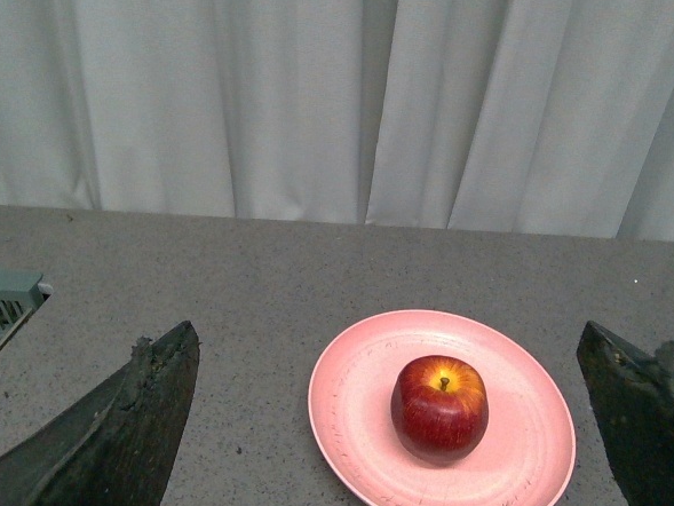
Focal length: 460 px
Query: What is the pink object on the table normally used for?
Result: It is a plate, normally used for holding or serving food.
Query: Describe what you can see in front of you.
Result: A red apple with a yellow patch around its stem sits on a pink plate on a speckled grey tabletop. Dark gripper fingers reach in from both sides, and part of a grey-green object shows at the left edge. A pale grey curtain hangs behind the table.
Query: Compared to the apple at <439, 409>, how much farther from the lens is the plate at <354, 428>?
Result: Close to 6.1 cm.
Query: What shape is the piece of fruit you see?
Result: It is roughly round, with a dip at the top where the stem is.
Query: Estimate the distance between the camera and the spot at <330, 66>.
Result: 57.8 cm, roughly.
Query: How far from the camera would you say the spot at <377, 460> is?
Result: Somewhere near 37.3 cm.
